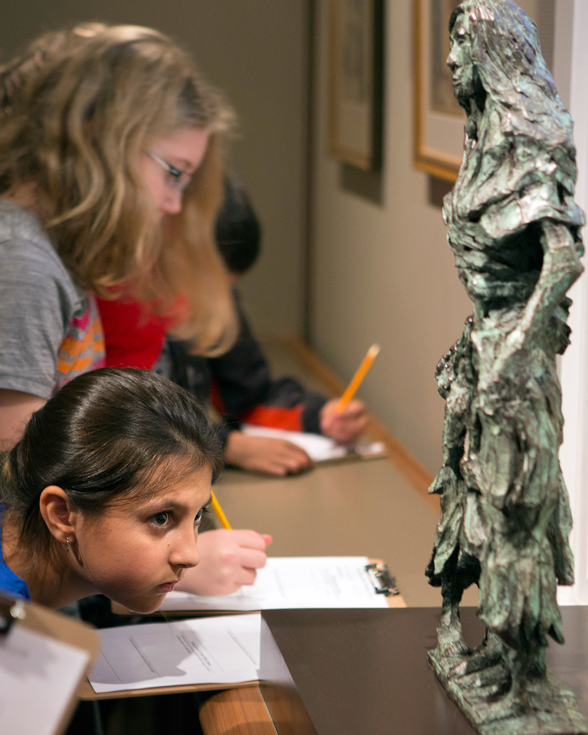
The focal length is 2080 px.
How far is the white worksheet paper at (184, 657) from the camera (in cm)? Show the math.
Endpoints: (96, 658), (259, 646)
True size ≈ 17.9 cm
Apparent size = √((259 − 96)² + (658 − 646)²) = 163 px
Distance = focal length × true size / apparent size = 2080 × 17.9 / 163 = 228.4 cm
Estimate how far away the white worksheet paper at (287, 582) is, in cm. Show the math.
Endpoints: (164, 599), (384, 595)
True size ≈ 25.9 cm
Apparent size = √((384 − 164)² + (599 − 595)²) = 220 px
Distance = focal length × true size / apparent size = 2080 × 25.9 / 220 = 244.9 cm
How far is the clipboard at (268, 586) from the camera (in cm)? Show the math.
Endpoints: (161, 603), (402, 598)
True size ≈ 28.0 cm
Apparent size = √((402 − 161)² + (603 − 598)²) = 241 px
Distance = focal length × true size / apparent size = 2080 × 28.0 / 241 = 241.7 cm
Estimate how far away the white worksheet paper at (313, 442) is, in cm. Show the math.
Endpoints: (241, 432), (385, 452)
True size ≈ 22.2 cm
Apparent size = √((385 − 241)² + (452 − 432)²) = 145 px
Distance = focal length × true size / apparent size = 2080 × 22.2 / 145 = 318.5 cm
